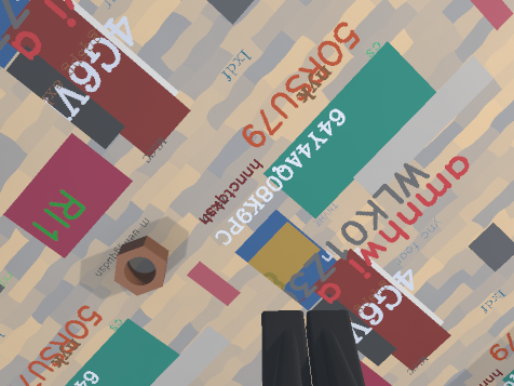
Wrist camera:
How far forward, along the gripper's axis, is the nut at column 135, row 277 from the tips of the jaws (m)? Estimated 0.156m.
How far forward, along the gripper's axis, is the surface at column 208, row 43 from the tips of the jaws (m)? Estimated 0.200m.
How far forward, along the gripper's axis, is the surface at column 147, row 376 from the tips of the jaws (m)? Estimated 0.146m.
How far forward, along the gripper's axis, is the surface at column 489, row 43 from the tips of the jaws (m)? Estimated 0.213m.
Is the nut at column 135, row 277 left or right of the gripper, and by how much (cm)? Estimate: 9.7cm left.
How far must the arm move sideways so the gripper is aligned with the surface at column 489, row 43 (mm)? 138mm right, approximately.
